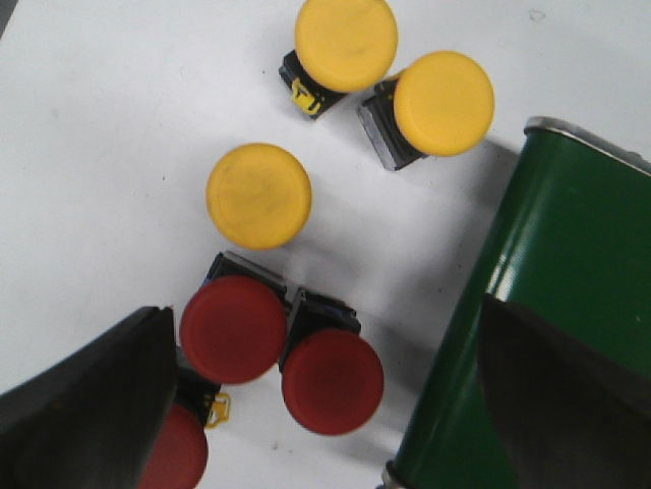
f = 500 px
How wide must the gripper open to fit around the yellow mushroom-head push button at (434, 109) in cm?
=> 3.6 cm.
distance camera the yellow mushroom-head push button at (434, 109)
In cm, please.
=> 18.5 cm.
